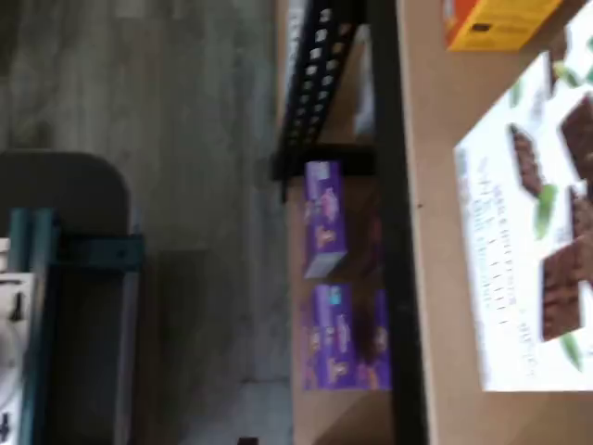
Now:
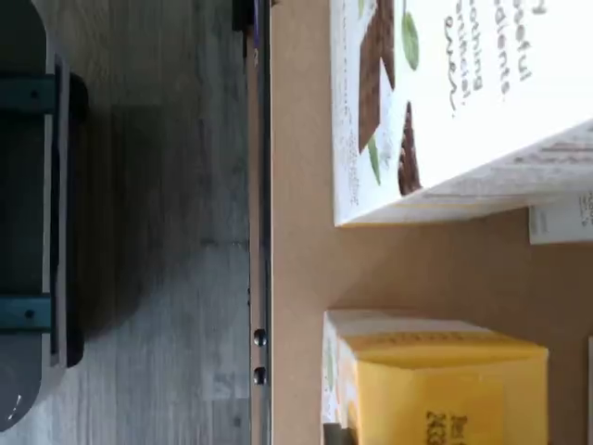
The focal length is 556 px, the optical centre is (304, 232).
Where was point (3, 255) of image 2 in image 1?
[79, 404]
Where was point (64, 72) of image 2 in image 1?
[139, 231]
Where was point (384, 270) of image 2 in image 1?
[531, 431]
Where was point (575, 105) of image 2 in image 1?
out of view
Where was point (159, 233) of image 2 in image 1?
[201, 372]
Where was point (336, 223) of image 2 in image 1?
[488, 388]
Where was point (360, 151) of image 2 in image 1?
[545, 340]
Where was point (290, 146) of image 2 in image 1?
[440, 321]
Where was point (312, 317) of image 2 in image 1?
out of view
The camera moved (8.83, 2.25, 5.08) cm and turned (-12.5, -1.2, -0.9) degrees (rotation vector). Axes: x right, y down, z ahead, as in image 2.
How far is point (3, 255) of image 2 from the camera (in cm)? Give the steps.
Match in image 1: (79, 404)
Lens distortion: small
With the camera's turn undone = (79, 404) rotated by (12.5, 1.2, 0.9) degrees = (100, 274)
Disparity in x = 100 - 3 = 97 px
Pixels from centre = 100 - 304 = -204 px
Depth = (focal length · move right - pixels from centre · move ahead) / disparity = (556 · 8.83 - (-204) · 5.08) / 97 = (4909.48 - (-1036.32)) / 97 = 5945.8 / 97 = 61.3 cm
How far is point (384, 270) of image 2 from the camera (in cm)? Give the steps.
Match in image 1: (531, 431)
Lens distortion: small
With the camera's turn undone = (531, 431) rotated by (12.5, 1.2, 0.9) degrees = (530, 307)
Disparity in x = 530 - 384 = 146 px
Pixels from centre = 530 - 304 = 226 px
Depth = (focal length · move right - pixels from centre · move ahead) / disparity = (556 · 8.83 - 226 · 5.08) / 146 = (4909.48 - 1148.08) / 146 = 3761.4 / 146 = 25.8 cm
